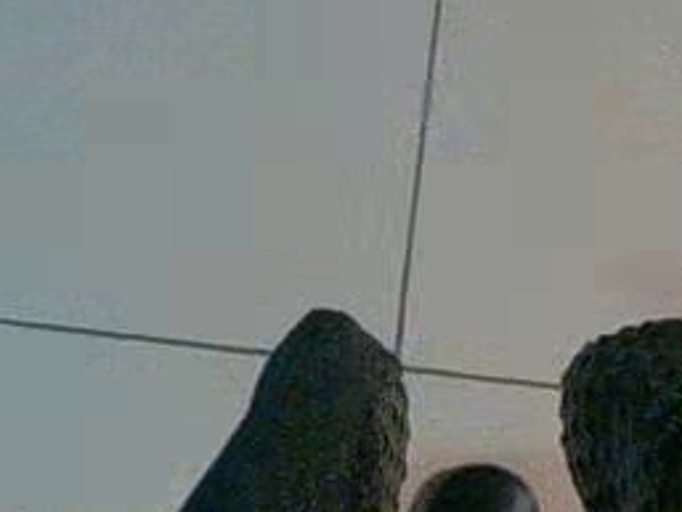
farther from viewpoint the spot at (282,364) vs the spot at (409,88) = the spot at (409,88)
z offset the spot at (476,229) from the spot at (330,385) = 54 centimetres
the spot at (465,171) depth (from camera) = 63 centimetres
